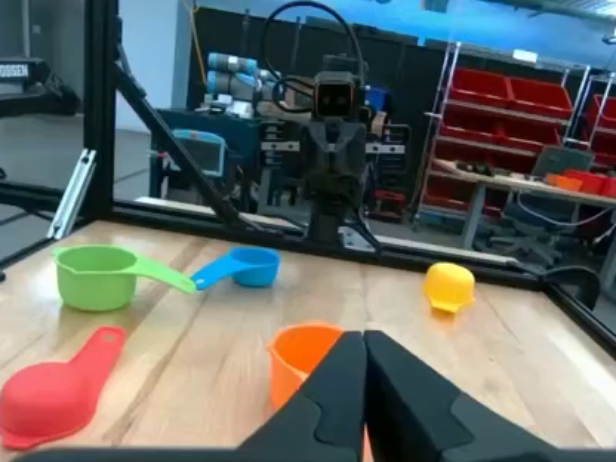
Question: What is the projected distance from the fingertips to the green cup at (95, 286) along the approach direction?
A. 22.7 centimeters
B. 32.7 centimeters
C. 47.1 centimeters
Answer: B

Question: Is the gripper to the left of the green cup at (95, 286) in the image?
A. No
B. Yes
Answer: A

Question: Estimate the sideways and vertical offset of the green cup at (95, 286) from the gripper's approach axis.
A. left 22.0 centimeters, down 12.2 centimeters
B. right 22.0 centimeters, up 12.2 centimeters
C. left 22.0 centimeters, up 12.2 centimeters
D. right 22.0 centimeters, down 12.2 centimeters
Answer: A

